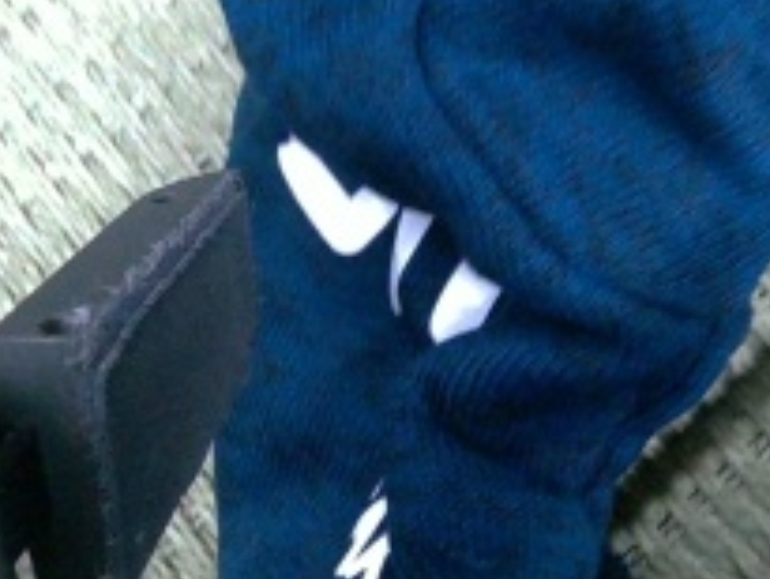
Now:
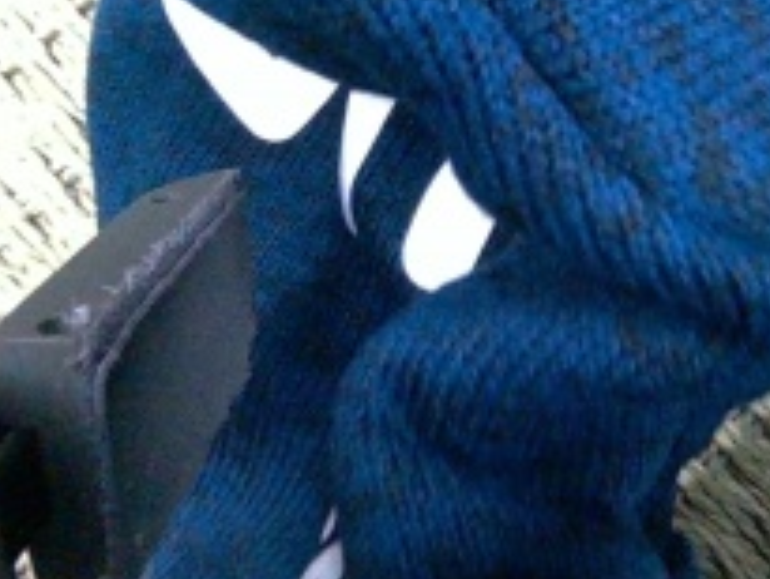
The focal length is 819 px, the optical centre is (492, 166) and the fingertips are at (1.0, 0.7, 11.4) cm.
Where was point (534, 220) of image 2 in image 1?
[502, 275]
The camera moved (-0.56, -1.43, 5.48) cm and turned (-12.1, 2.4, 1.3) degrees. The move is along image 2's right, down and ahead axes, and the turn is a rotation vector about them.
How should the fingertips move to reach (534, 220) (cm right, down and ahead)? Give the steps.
Same point in image 1: (502, 275)
Lens distortion: small
With the camera's turn undone = (502, 275) rotated by (12.1, -2.4, -1.3) degrees = (468, 101)
Shift in y = 101 - 220 = -119 px
Pixels from centre = 101 - 166 = -65 px
Depth = (focal length · move down - pixels from centre · move ahead) / shift = (819 · (-1.43) - (-65) · 5.48) / (-119) = (-1171.17 - (-356.2)) / (-119) = -814.97 / (-119) = 6.8 cm
Right of the camera = (x - centre x) · depth / focal length = (534 - 492) · 6.8 / 819 = 0.3 cm
Down from the camera = (y - centre y) · depth / focal length = (220 - 166) · 6.8 / 819 = 0.4 cm
Offset = (right, down, depth) - fingertips = (0.3, 0.4, 6.8) - (1.0, 0.7, 11.4) = (-0.7, -0.3, -4.6) cm
Would closing now pinch that exact spot? maybe
